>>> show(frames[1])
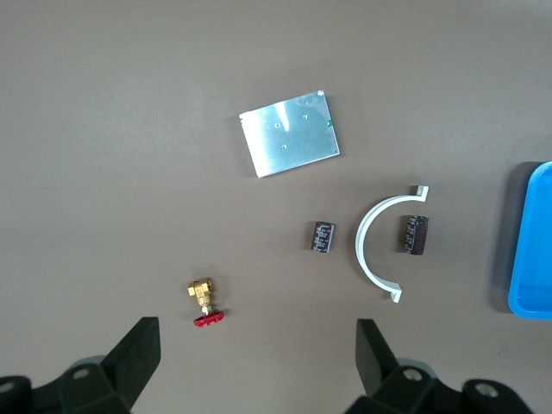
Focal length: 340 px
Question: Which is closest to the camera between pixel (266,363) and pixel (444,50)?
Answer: Pixel (444,50), it seems.

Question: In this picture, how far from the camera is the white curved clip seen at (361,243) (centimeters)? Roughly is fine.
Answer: It's 54 centimeters away.

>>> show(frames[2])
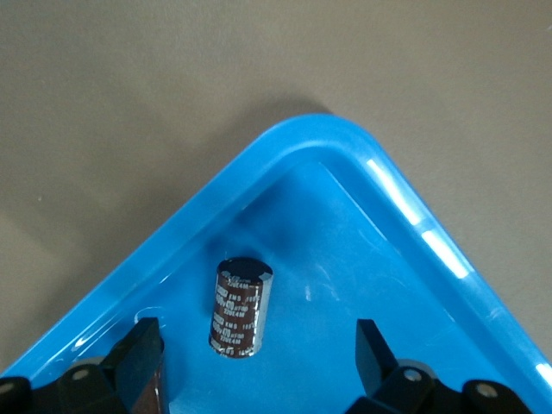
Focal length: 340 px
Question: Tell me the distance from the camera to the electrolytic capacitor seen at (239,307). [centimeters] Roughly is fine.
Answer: The depth is 17 centimeters.

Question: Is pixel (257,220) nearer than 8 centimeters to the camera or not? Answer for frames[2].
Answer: No

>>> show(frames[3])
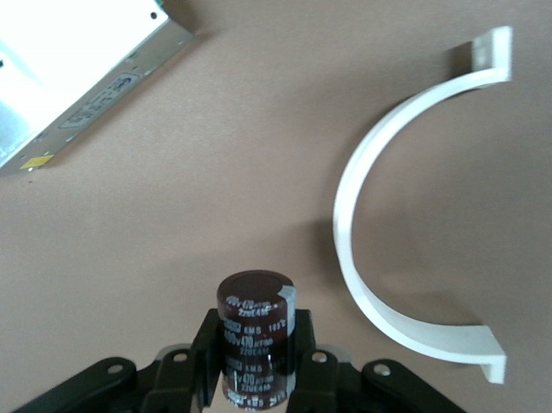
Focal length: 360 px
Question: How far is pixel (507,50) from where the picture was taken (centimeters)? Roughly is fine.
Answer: Approximately 16 centimeters.

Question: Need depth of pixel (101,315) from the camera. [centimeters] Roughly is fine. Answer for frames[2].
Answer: It's 16 centimeters away.

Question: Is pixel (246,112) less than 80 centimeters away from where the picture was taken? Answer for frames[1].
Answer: Yes

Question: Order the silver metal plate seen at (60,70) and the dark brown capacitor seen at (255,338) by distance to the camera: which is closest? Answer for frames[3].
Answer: Pretty sure it's the dark brown capacitor.

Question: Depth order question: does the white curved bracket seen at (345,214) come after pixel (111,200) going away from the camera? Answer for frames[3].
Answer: No

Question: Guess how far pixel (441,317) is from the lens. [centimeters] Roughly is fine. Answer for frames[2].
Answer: 21 centimeters from the camera.

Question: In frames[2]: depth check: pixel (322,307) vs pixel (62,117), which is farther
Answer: Pixel (322,307) sits farther back.

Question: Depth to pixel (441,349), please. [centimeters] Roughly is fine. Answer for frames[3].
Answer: That's 21 centimeters.

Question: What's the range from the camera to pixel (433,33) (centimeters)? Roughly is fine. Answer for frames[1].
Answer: 52 centimeters or so.

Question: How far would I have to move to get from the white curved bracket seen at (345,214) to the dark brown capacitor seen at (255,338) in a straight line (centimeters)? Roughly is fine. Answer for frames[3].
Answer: Around 9 centimeters.

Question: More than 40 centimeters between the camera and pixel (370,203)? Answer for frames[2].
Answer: No

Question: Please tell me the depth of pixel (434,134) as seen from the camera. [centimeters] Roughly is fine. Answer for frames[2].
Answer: 17 centimeters from the camera.

